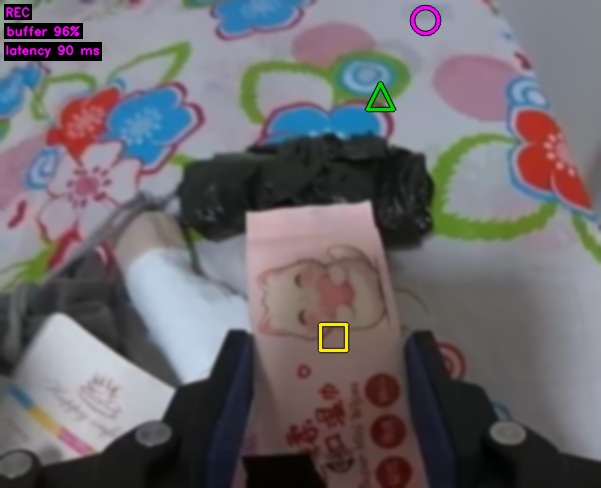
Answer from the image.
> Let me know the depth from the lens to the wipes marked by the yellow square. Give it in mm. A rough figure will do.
The camera is 120mm from the wipes marked by the yellow square.
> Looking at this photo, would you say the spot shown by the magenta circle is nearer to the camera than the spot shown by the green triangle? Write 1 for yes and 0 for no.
0
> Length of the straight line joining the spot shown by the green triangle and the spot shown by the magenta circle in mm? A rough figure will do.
Estimated: 93mm.
